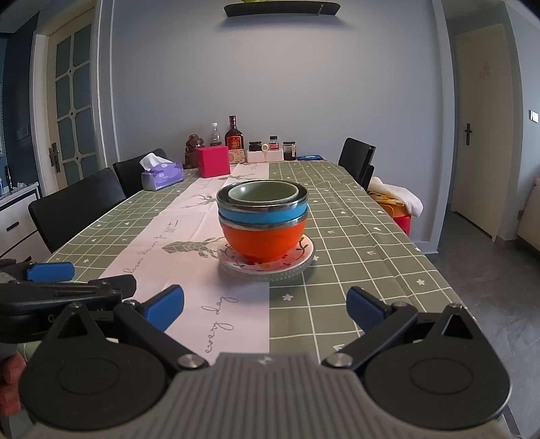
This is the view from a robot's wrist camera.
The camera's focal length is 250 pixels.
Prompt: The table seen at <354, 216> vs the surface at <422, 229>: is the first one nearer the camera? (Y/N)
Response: Y.

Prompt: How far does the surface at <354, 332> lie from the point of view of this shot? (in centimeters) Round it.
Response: 25 centimeters.

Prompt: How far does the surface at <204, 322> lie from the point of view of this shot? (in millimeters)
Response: 283 millimeters.

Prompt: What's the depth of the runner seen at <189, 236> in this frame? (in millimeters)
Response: 503 millimeters.

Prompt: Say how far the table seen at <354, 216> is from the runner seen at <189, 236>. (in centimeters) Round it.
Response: 36 centimeters.

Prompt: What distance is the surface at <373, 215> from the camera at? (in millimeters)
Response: 555 millimeters.

